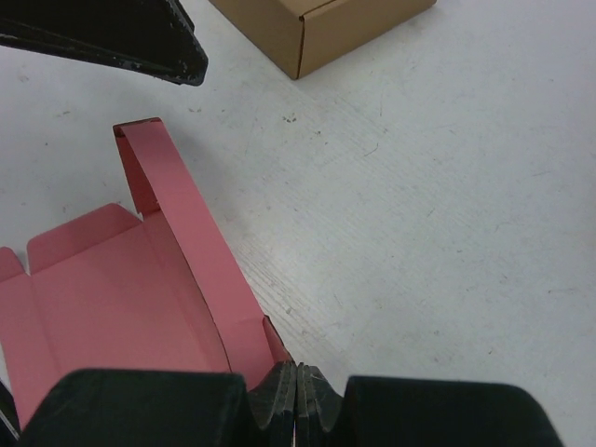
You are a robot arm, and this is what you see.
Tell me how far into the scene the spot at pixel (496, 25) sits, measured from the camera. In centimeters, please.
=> 35.0 cm
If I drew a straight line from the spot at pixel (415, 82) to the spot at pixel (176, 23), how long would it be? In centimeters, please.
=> 23.9 cm
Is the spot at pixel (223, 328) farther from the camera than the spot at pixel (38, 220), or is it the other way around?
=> the spot at pixel (38, 220)
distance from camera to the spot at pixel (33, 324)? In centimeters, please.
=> 21.7 cm
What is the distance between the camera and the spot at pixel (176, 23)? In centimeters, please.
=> 13.5 cm
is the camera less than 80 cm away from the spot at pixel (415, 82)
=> yes
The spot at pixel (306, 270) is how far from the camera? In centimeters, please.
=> 24.9 cm
